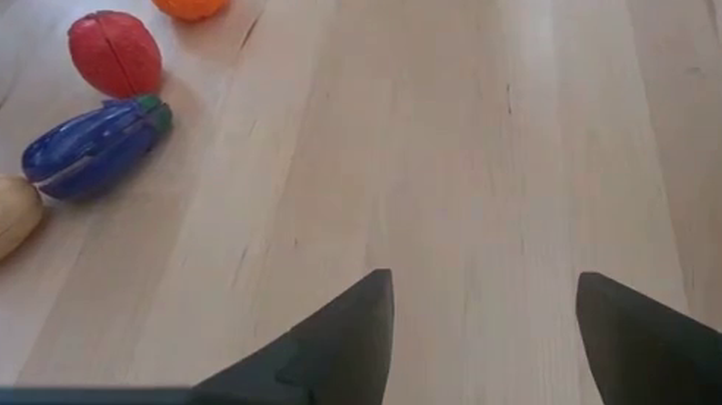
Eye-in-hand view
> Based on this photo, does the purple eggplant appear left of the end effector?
Yes.
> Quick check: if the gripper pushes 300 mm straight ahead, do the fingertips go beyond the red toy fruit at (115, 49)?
Yes.
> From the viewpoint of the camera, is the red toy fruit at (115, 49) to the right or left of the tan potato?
Right.
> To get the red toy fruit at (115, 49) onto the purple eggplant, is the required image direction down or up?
Down.
